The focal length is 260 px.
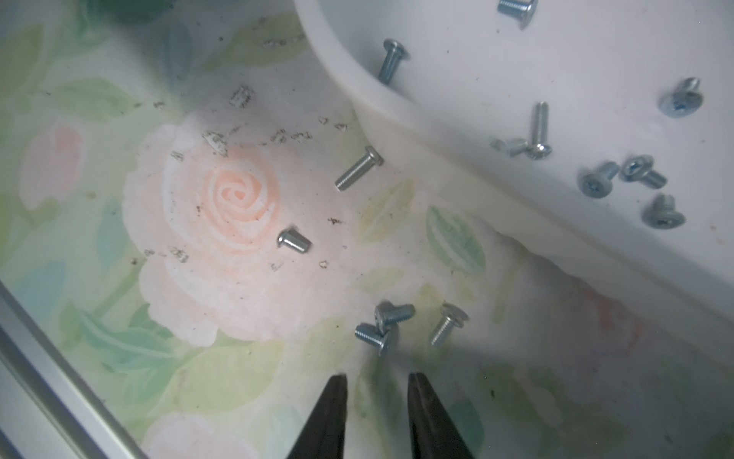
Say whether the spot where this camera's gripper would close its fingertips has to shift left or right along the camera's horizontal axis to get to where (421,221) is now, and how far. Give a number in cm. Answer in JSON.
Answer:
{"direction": "right", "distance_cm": 2.4}

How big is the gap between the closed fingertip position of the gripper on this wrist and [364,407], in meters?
0.031

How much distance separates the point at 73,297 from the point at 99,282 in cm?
1.4

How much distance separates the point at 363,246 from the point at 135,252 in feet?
0.370

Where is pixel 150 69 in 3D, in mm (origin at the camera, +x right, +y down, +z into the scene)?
(-114, -81, 134)

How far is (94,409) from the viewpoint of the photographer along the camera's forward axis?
123mm

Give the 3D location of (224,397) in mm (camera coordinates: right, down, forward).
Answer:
(-68, 70, 121)

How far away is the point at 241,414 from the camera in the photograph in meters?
0.120

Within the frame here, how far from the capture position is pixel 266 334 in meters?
0.122

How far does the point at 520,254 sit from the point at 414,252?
0.049 metres

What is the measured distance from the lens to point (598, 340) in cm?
11.6

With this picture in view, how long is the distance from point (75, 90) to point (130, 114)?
0.033 m

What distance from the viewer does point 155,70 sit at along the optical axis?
0.438ft

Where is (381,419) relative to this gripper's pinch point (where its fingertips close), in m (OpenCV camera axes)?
(0.005, 0.026, 0.021)

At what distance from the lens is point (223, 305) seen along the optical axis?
12.4 cm

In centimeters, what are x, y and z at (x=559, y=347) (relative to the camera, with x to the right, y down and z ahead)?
(8.6, 4.6, 11.6)

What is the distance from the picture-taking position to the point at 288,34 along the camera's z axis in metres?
0.133

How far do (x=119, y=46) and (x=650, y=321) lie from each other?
0.286m

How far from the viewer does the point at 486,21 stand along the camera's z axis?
0.416 ft

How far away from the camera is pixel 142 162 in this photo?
0.427 feet

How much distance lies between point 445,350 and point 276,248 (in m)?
0.090

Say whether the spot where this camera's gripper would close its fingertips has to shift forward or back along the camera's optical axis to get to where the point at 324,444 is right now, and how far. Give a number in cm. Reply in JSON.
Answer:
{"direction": "back", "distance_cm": 3.2}
